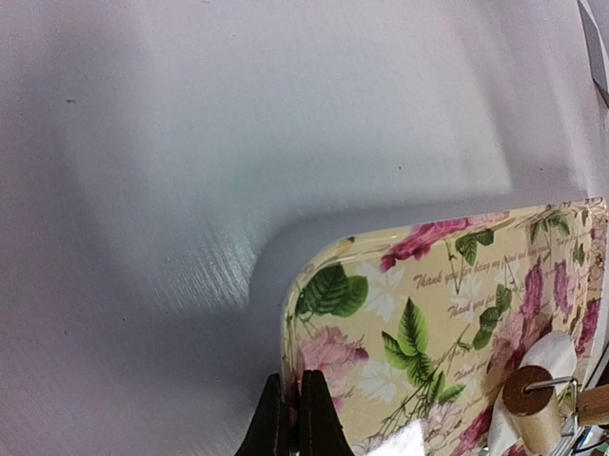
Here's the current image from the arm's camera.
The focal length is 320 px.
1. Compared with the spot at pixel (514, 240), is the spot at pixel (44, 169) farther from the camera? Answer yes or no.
no
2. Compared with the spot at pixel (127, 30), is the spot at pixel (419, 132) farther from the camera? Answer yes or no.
yes
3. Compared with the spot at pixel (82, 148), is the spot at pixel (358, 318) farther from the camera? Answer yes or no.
yes
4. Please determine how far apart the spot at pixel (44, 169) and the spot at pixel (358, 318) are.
roughly 4.2 inches
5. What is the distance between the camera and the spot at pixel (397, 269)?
roughly 4.3 inches
